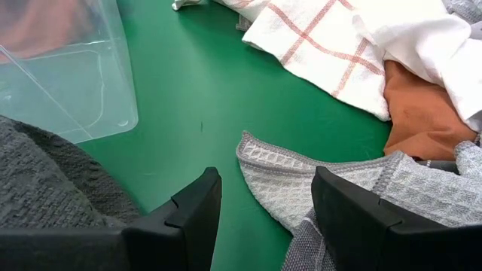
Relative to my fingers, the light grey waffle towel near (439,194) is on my right.
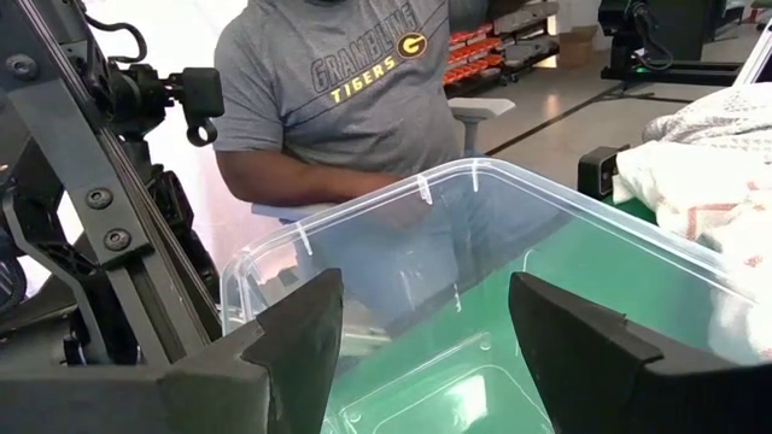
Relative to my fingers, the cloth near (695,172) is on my right.
